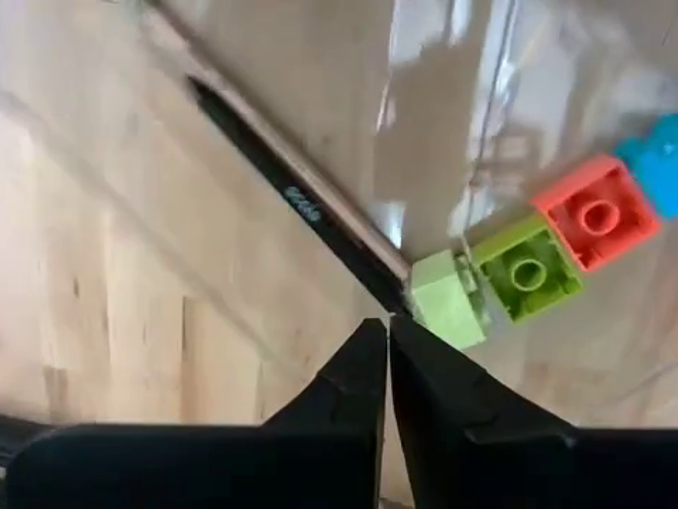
[request] What's the actual width across the pale green block seen at column 447, row 296, in m? Leave out the unit.
[reply] 0.024
[request] the depth at the pale green block seen at column 447, row 296, in m? Leave out the unit.
[reply] 0.179
[request] Compute the real length of the pale green block seen at column 447, row 296. Report lengths in m. Leave out the unit.
[reply] 0.042
